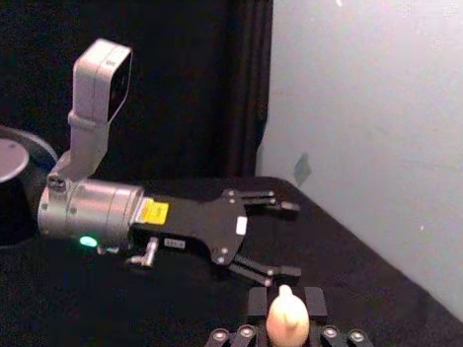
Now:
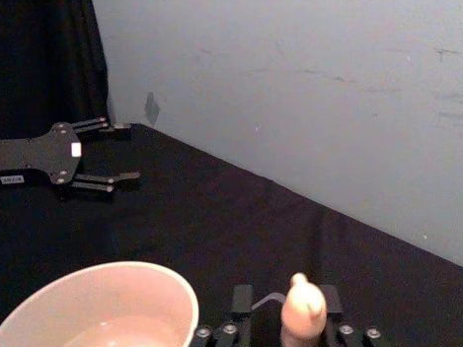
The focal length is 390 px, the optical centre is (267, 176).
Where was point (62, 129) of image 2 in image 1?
[231, 198]
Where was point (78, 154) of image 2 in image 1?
[242, 232]
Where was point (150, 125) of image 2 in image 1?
[296, 185]
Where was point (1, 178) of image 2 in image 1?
[165, 240]
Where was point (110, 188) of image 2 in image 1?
[268, 282]
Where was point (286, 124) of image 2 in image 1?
out of view
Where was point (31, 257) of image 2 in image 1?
[163, 313]
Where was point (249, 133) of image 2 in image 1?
[410, 229]
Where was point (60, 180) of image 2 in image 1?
[220, 260]
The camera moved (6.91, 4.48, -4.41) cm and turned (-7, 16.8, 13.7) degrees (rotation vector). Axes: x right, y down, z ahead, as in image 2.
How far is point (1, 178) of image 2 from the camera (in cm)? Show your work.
Same point in image 1: (165, 240)
Lens distortion: small
Corrected for the turn = (165, 240) rotated by (7, -16.8, -13.7) degrees = (48, 236)
Shift in y = 236 - 178 = 58 px
Pixels from centre = 236 - 176 = 60 px
Depth = (focal length × move down - pixels from centre × move ahead) / shift = (390 × 4.48 - 60 × (-4.41)) / 58 = (1747.2 - (-264.6)) / 58 = 2011.8 / 58 = 34.7 cm
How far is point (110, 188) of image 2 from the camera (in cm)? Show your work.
Same point in image 1: (268, 282)
Lens distortion: small
Corrected for the turn = (268, 282) rotated by (7, -16.8, -13.7) degrees = (173, 246)
Shift in x = 173 - 110 = 63 px
Pixels from centre = 173 - 267 = -94 px
Depth = (focal length × move right - pixels from centre × move ahead) / shift = (390 × 6.91 - (-94) × (-4.41)) / 63 = (2694.9 - 414.54) / 63 = 2280.36 / 63 = 36.2 cm
